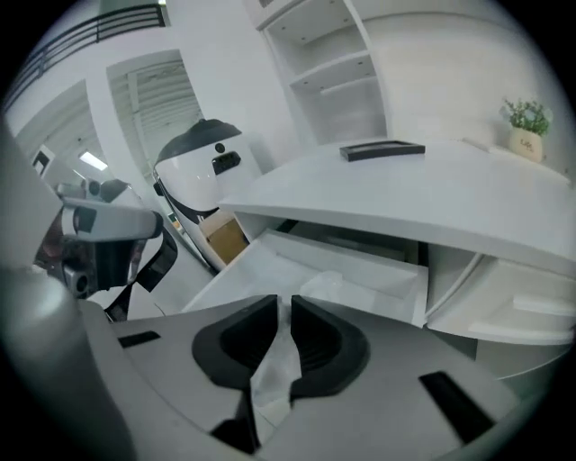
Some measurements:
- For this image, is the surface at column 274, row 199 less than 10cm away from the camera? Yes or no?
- No.
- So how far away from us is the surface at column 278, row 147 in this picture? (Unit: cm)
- Approx. 77.9cm.
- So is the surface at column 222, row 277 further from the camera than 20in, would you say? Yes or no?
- No.
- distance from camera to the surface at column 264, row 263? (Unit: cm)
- Approx. 35.1cm.
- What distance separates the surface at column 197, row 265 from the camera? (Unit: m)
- Approx. 0.656m.
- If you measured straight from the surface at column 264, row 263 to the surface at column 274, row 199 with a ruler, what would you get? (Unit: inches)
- Approx. 8.9in.
